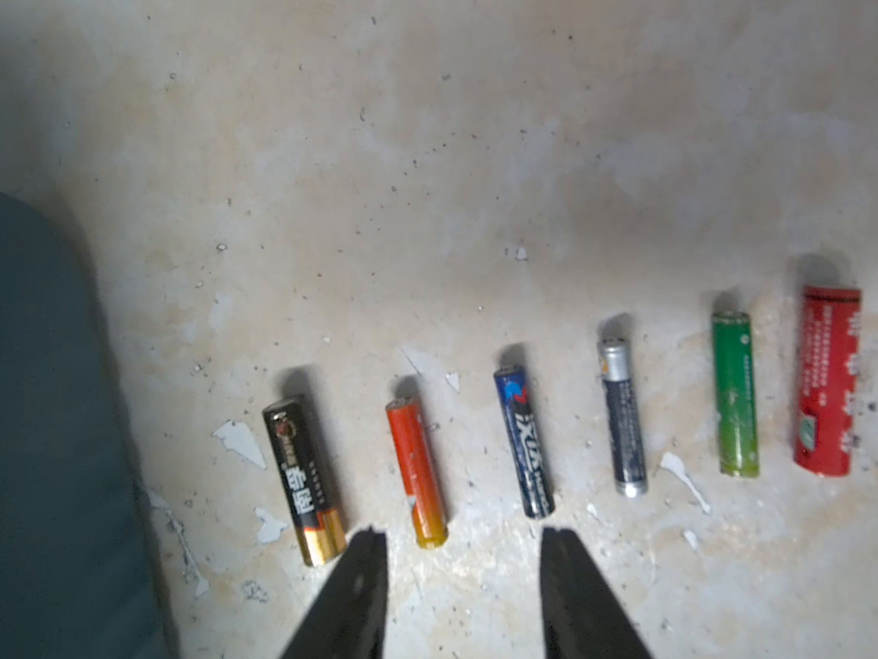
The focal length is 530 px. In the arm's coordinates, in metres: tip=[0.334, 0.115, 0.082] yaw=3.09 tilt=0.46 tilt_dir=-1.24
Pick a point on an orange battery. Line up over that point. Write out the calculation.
Orange battery: pixel (405, 422)
Going straight down, the gripper lands at: (497, 425)
Gap right in the picture: about -0.027 m
Gap up in the picture: about 0.003 m
Picture right, in the arm's axes = (cos(yaw), sin(yaw)) = (cos(3.09), sin(3.09)) = (-0.999, 0.052)
Picture up, in the arm's axes = (-sin(yaw), cos(yaw)) = (-0.052, -0.999)
Move = gap right * picture right + gap up * picture up = -0.027 * (-0.999, 0.052) + 0.003 * (-0.052, -0.999) = (0.027, -0.004) m
Target = tip + move = (0.334, 0.115) + (0.027, -0.004) = (0.361, 0.111) m
Length of the move = sqrt(0.027^2 + (-0.004)^2) = 0.027 m
Lined up to begin with (within 0.02 m)? 0.027 >= 0.02, so no
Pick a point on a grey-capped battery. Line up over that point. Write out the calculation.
Grey-capped battery: pixel (629, 474)
Going straight down, the gripper lands at: (497, 425)
Gap right in the picture: about 0.038 m
Gap up in the picture: about -0.008 m
Picture right, in the arm's axes = (cos(yaw), sin(yaw)) = (cos(3.09), sin(3.09)) = (-0.999, 0.052)
Picture up, in the arm's axes = (-sin(yaw), cos(yaw)) = (-0.052, -0.999)
Move = gap right * picture right + gap up * picture up = 0.038 * (-0.999, 0.052) + (-0.008) * (-0.052, -0.999) = (-0.038, 0.010) m
Target = tip + move = (0.334, 0.115) + (-0.038, 0.010) = (0.296, 0.125) m
Length of the move = sqrt((-0.038)^2 + 0.010^2) = 0.039 m
Lined up to begin with (within 0.02 m)? 0.039 >= 0.02, so no
